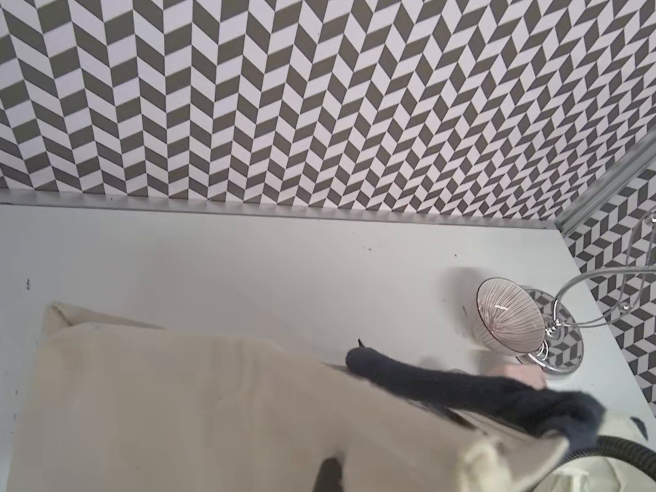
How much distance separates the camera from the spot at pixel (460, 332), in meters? 0.625 meters.
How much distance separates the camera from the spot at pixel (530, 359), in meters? 0.611 meters.
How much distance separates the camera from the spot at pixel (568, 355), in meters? 0.653 meters.
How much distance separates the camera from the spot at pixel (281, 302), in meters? 0.540 meters.
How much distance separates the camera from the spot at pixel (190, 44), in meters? 0.414 meters.
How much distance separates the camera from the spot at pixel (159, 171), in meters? 0.505 meters.
